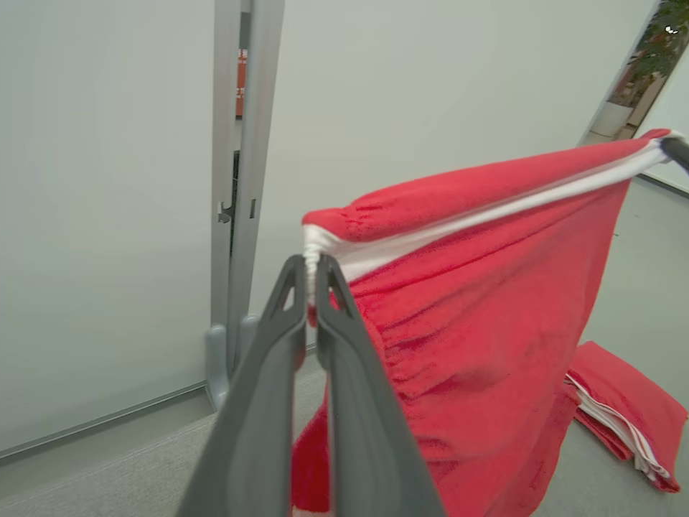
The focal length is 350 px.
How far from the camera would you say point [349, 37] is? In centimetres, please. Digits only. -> 45.1
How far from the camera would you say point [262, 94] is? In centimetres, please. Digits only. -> 43.2
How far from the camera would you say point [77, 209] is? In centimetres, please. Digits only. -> 38.4
